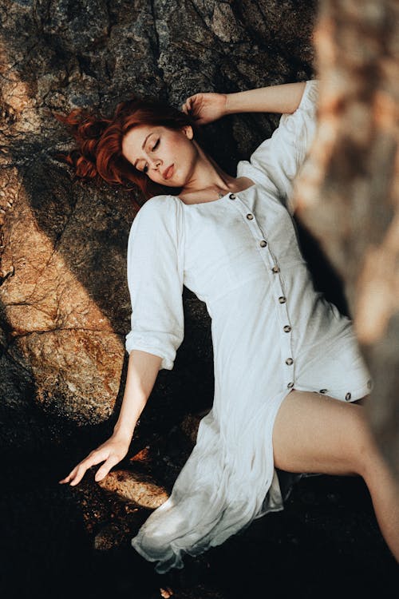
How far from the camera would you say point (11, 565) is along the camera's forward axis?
2.18 m

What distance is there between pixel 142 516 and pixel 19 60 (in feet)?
8.35

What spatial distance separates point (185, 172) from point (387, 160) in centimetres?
235

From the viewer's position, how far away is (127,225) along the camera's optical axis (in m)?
3.01

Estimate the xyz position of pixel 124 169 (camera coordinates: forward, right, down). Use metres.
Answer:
(2.97, -0.39, -0.69)

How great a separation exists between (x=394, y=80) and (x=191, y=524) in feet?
6.98

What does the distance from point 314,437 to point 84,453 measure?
51.0 inches

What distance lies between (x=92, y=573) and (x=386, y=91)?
221 cm

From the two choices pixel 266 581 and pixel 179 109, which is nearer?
pixel 266 581

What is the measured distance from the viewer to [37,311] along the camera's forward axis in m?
2.93

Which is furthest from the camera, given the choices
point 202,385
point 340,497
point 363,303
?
point 202,385

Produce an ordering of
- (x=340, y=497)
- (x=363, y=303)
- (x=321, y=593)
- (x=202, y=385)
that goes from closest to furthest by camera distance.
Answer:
(x=363, y=303), (x=321, y=593), (x=340, y=497), (x=202, y=385)

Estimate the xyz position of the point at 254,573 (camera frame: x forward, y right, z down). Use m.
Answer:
(2.22, 0.22, 1.08)

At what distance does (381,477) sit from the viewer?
179 centimetres

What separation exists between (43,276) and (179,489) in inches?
51.5

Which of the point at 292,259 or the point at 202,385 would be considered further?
the point at 202,385

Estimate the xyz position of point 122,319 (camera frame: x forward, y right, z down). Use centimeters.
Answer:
(294, -40, 10)

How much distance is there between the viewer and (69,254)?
298cm

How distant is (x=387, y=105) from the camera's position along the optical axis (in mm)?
500

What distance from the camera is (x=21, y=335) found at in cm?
291

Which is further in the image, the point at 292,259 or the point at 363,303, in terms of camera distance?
the point at 292,259

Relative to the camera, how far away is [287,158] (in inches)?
112

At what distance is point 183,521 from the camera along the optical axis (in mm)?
2309
